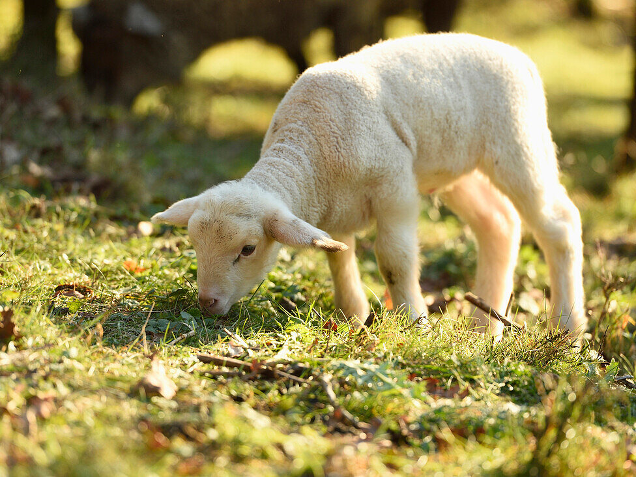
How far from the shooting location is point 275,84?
14.2m

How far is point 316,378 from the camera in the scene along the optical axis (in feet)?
10.2

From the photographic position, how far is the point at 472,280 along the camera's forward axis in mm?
6171

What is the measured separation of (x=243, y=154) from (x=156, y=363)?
6425 mm

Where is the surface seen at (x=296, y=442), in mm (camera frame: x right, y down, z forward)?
(-76, 735, 2473)

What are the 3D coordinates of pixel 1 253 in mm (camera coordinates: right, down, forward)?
(-1888, 91, 4098)

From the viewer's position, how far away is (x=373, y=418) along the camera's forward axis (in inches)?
113

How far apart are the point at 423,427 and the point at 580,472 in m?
0.62

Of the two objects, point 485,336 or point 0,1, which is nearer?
point 485,336

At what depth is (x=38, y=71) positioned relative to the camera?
9094mm

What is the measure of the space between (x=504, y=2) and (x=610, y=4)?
686 centimetres

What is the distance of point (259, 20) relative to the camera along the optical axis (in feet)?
34.8

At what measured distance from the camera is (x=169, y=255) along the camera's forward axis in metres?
4.93

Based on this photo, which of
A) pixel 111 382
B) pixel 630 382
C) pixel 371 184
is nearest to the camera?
pixel 111 382

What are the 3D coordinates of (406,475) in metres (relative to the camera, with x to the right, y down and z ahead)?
(0.32, 0.85, 2.48)

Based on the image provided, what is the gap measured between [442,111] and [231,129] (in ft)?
21.9

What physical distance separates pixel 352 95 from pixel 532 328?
1.79 m

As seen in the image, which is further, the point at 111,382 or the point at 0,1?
the point at 0,1

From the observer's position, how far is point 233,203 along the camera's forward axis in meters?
3.81

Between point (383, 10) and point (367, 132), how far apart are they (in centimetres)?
746

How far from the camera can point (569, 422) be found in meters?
2.80

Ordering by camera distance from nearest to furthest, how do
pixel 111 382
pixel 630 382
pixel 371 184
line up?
pixel 111 382 < pixel 630 382 < pixel 371 184

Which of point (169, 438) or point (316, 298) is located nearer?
point (169, 438)
